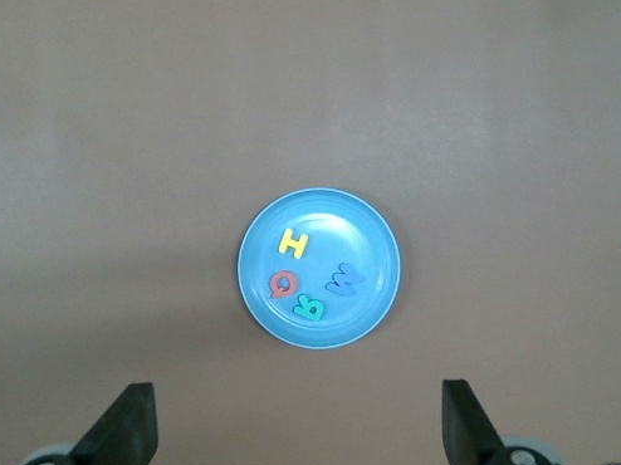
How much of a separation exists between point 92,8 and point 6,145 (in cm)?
20.1

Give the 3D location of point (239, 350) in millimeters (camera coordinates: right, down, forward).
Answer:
(-90, 149, 629)

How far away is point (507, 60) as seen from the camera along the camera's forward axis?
590 mm

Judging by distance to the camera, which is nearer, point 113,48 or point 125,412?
point 125,412

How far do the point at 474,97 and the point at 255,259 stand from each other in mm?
341

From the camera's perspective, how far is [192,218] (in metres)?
0.617

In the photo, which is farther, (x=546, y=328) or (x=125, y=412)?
(x=546, y=328)

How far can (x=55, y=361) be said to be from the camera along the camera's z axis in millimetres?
637

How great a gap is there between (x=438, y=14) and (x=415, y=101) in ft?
0.368

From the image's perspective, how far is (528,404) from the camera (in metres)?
0.624

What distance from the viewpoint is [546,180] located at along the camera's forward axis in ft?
1.969

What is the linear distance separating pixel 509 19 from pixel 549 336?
40.7 cm

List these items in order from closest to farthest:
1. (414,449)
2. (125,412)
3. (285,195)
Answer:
1. (125,412)
2. (285,195)
3. (414,449)

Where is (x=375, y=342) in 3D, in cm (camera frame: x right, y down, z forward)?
(8.3, 14.0, 62.4)

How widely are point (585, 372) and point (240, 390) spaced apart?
1.460ft

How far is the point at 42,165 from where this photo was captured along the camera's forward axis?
2.023 feet

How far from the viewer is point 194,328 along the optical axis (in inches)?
24.75

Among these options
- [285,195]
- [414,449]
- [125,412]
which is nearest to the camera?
[125,412]

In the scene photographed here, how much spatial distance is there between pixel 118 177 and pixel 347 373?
0.380 metres

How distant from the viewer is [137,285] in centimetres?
62.6

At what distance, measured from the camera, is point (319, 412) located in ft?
2.077

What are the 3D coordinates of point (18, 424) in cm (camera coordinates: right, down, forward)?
(-37.3, 24.4, 64.5)

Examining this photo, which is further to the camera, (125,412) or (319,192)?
(319,192)
